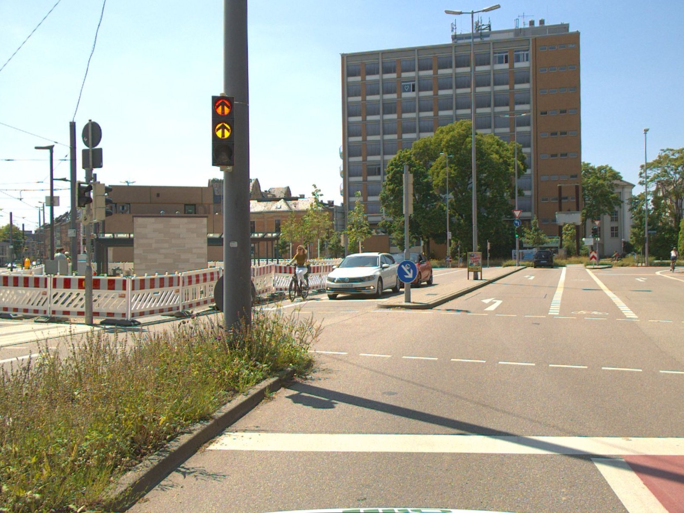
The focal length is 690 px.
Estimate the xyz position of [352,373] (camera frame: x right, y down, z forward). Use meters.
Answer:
(0.14, 1.42, 8.77)

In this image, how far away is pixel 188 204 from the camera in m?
63.6

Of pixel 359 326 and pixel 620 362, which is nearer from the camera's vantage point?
pixel 620 362

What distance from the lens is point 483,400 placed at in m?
7.30

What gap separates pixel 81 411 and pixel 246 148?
15.1ft

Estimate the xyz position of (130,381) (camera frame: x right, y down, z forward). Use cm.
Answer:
(-157, 89, 520)

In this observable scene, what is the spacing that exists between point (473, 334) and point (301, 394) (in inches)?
248

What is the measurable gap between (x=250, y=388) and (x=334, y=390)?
3.27 ft

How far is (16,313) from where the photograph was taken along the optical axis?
695 inches

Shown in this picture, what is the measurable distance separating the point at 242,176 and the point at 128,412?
406 cm

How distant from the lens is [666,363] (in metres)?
9.62

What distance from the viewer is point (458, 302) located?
66.8ft

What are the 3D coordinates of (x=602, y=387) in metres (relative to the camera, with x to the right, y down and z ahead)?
(3.04, 1.46, 7.98)

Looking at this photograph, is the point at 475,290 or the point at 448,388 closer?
the point at 448,388

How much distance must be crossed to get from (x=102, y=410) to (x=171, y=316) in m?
13.8

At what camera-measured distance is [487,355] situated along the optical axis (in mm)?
10349

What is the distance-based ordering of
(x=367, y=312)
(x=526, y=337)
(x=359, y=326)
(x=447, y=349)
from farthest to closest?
1. (x=367, y=312)
2. (x=359, y=326)
3. (x=526, y=337)
4. (x=447, y=349)

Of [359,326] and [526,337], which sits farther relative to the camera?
[359,326]

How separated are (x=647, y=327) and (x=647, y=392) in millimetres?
7089

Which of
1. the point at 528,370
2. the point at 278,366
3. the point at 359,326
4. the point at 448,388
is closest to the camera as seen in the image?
the point at 448,388

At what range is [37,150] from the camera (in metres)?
21.3

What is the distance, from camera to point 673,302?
67.8 feet

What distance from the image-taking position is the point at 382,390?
7729mm
